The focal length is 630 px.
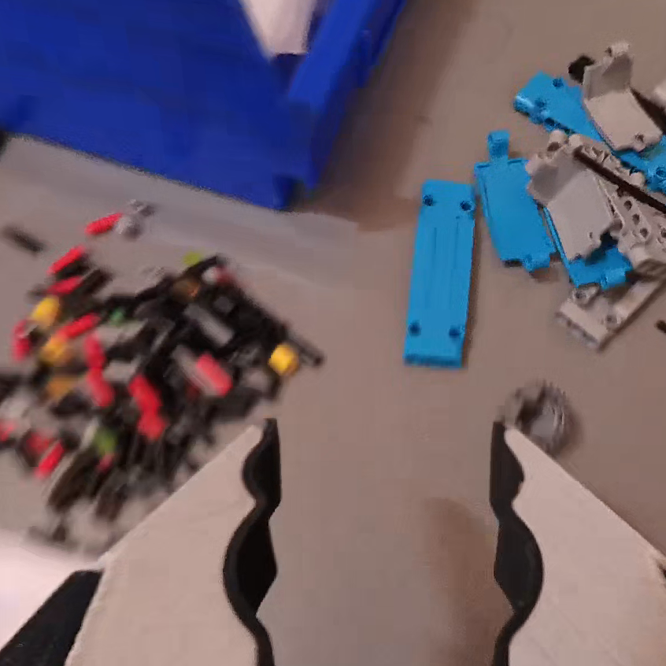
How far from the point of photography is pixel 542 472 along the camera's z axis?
10.8cm

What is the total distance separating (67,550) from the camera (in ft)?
0.732

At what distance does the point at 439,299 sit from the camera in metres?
0.266

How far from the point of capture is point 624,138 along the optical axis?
0.301 m

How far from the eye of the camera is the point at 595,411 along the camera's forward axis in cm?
24.4

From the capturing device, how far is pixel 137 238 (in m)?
0.297

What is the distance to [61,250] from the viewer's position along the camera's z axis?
295mm

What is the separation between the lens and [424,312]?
26.3 centimetres

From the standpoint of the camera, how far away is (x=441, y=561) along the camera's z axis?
214 mm
